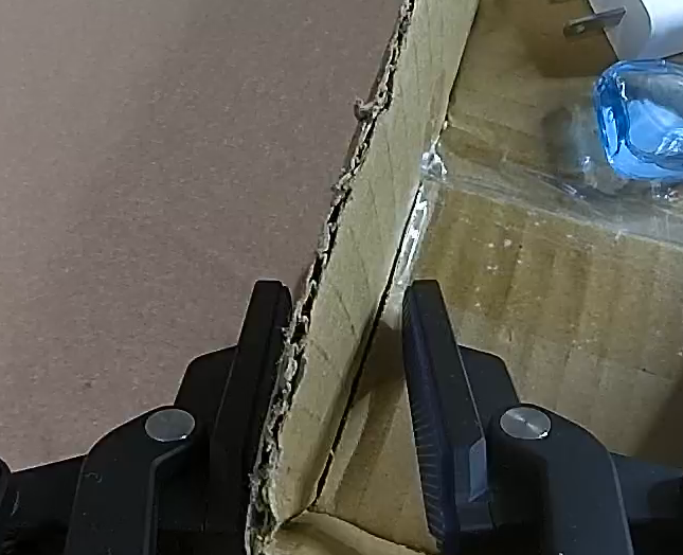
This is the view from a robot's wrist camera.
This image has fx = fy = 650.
The 3D distance between point 630,244 and point 461,283 comes to 41 mm.
The straight-line distance between point 163,375 and point 111,493 is 69 mm.
The z-distance from the camera to point 37,455 is 136 mm.
Point 163,375 appears at a camera distance of 141 mm.
Point 461,283 appears at a camera distance of 138 mm.
Seen from the camera, point 111,493 lies at a depth of 73 mm.
Point 171,246 is at a depth of 149 mm.
Seen from the camera, point 630,244 lies at a depth of 139 mm.
